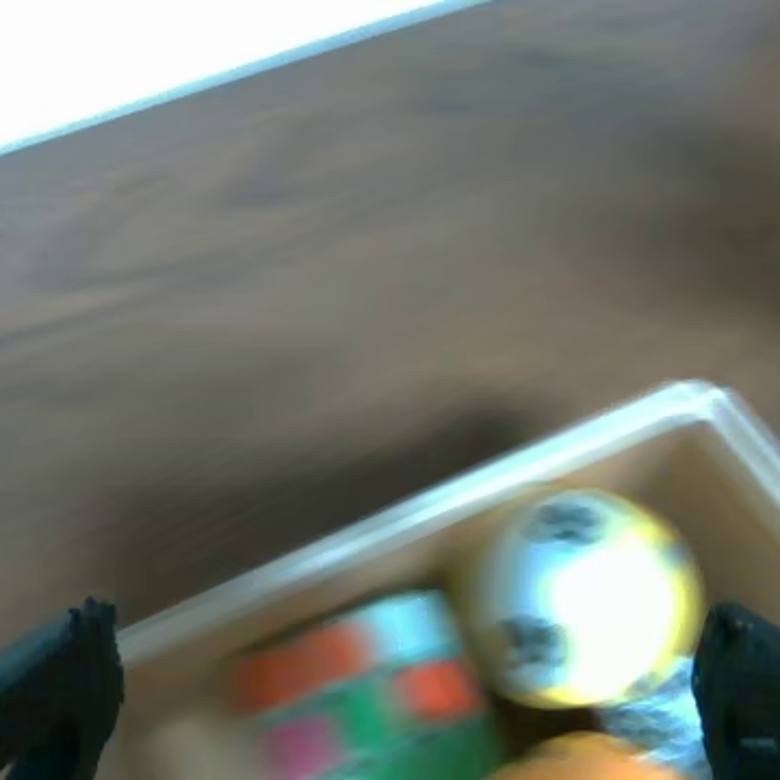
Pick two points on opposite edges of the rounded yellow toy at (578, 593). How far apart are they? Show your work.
Actual span ≈ 5.9 cm
Edges: (547, 486), (610, 701)
Span in the image = √((610 - 547)² + (701 - 486)²) = 224 px
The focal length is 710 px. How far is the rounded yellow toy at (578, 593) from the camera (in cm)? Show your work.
Depth = focal length × actual span / span in the image = 710 × 5.9 / 224 = 18.7 cm
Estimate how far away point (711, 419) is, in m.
0.20
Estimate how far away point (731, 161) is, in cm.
43.4
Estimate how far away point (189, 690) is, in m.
0.21
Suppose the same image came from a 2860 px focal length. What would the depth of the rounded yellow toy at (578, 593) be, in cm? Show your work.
Depth = focal length × actual span / span in the image = 2860 × 5.9 / 224 = 75.3 cm
